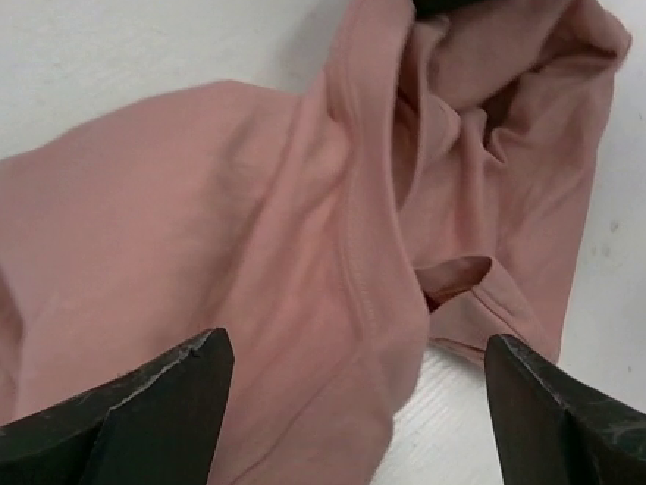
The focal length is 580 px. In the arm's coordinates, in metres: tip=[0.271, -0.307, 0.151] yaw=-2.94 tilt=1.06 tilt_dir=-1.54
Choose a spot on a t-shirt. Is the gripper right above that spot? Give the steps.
T-shirt: pixel (212, 216)
Spot straight below the gripper: (314, 351)
Error right in the image ≈ -0.037 m
Error up in the image ≈ 0.044 m
Image right, in the arm's axes = (cos(yaw), sin(yaw)) = (cos(-2.94), sin(-2.94)) = (-0.980, -0.200)
Image up, in the arm's axes = (-sin(yaw), cos(yaw)) = (0.200, -0.980)
Move = error right × image right + error up × image up = -0.037 × (-0.980, -0.200) + 0.044 × (0.200, -0.980) = (0.045, -0.036) m
Goal = tip + move = (0.271, -0.307) + (0.045, -0.036) = (0.316, -0.343) m
Distance to move = √(0.045² + (-0.036)²) = 0.058 m
Lined up (within 0.02 m)? 0.058 ≥ 0.02, so no
